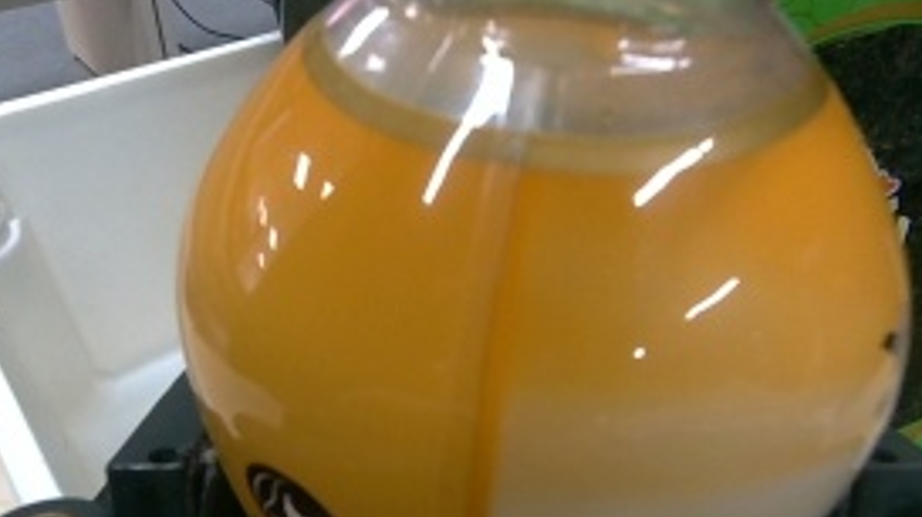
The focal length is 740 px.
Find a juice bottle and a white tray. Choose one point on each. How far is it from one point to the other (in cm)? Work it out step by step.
Juice bottle: pixel (535, 315), depth ≈ 5.0 cm
White tray: pixel (32, 244), depth ≈ 17.4 cm
Offset across the image ≈ 10.3 cm
Depth offset = 17.4 − 5.0 = 12.4 cm
Distance = √(offset across the image² + depth offset²) = √(10.3² + 12.4²) = 16.1 cm
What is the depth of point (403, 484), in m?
0.054
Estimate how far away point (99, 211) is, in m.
0.184
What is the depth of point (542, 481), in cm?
5.2
